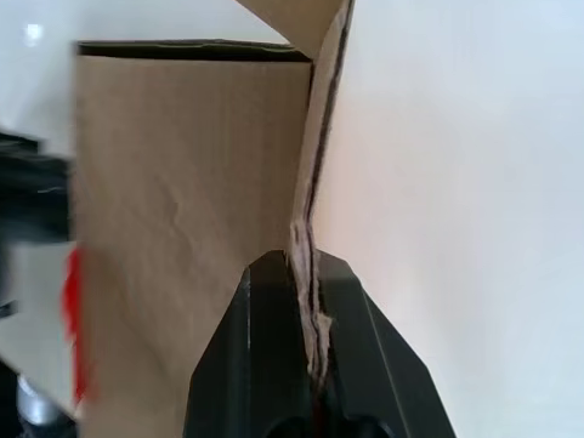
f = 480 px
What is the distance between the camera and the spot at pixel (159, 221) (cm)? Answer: about 12.0 centimeters
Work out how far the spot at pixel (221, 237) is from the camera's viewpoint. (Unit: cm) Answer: about 11.6 centimeters
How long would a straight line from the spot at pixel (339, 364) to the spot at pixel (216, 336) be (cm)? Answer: about 1.7 centimeters
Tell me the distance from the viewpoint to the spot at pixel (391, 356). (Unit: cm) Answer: about 6.6 centimeters
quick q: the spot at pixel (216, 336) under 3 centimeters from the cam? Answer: no
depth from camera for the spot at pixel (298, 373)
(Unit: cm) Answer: about 6.1 centimeters
